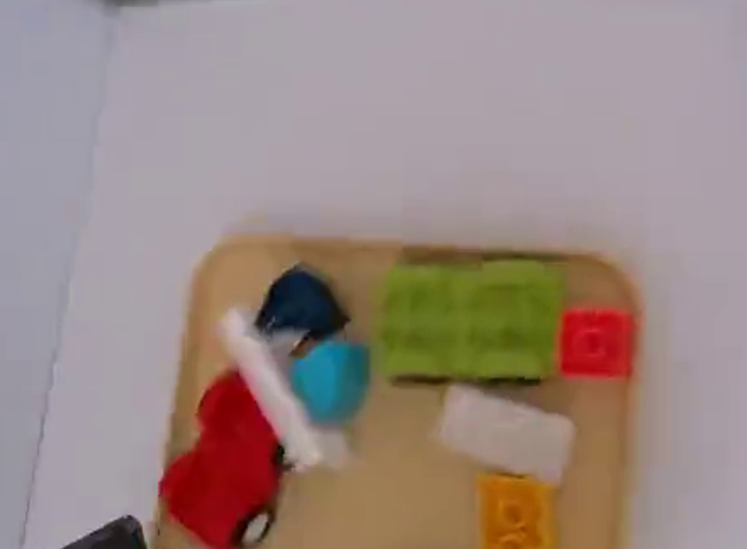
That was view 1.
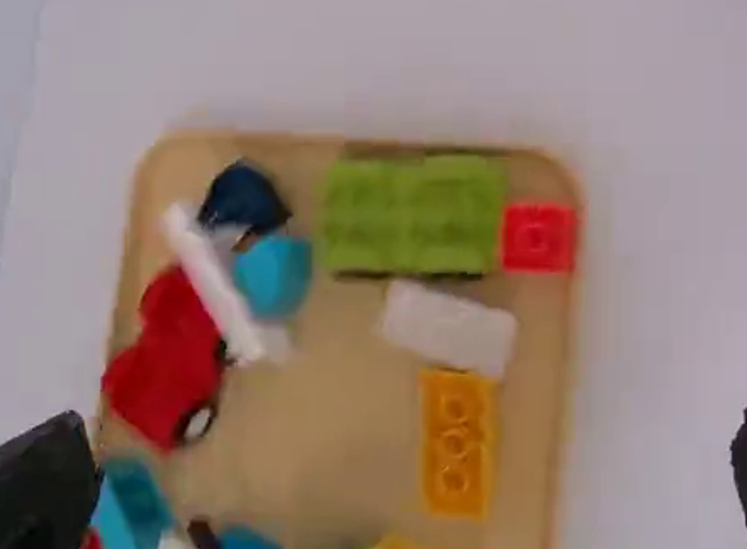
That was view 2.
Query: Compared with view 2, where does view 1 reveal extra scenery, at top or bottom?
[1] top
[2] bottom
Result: 1
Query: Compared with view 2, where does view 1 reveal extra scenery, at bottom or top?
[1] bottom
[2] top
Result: 2
